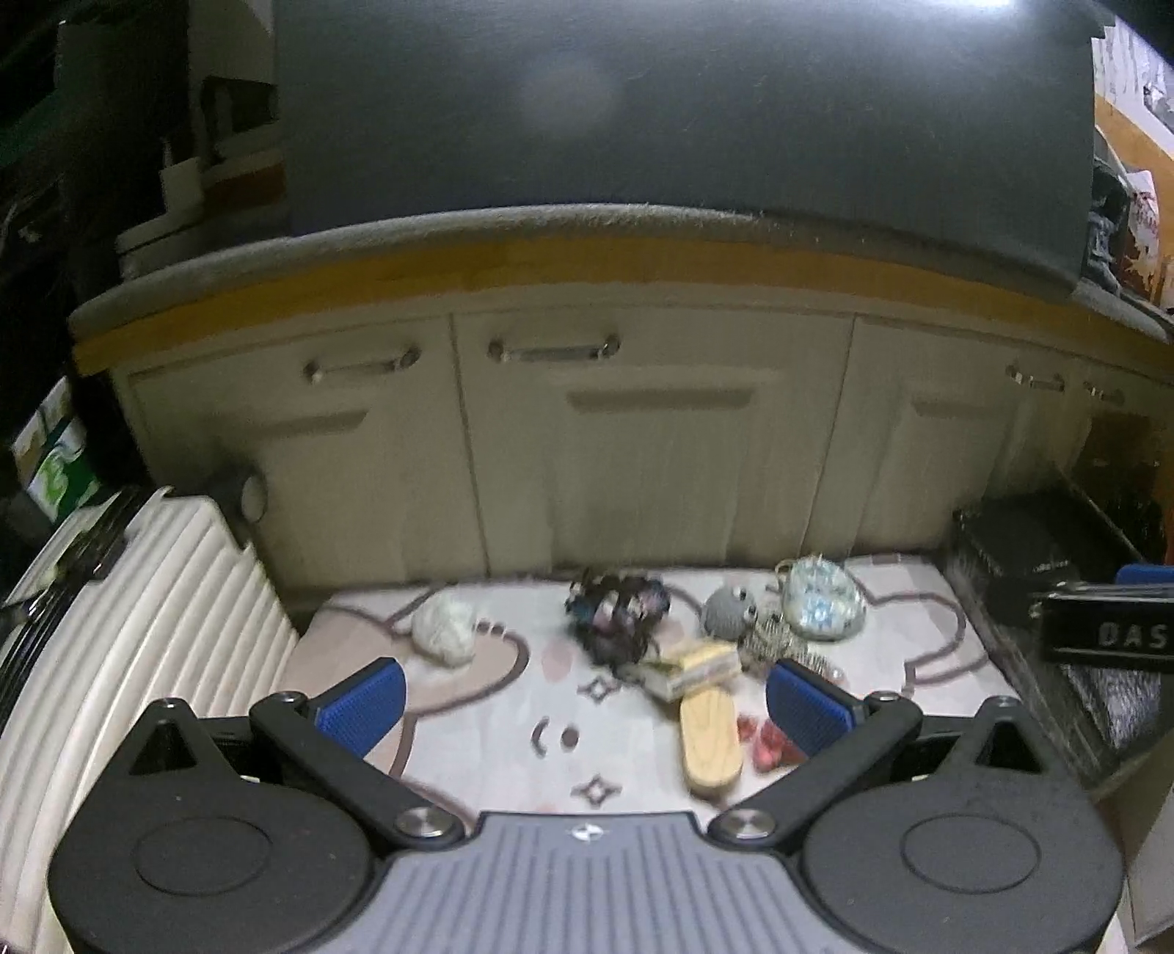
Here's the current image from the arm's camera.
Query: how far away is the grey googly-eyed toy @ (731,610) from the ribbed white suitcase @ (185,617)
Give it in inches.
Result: 18.5
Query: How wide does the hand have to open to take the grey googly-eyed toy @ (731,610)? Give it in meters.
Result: 0.054
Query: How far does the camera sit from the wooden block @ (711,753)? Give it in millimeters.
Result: 381
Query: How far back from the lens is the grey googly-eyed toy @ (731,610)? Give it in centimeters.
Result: 49.0
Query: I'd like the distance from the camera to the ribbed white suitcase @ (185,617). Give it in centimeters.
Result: 33.4
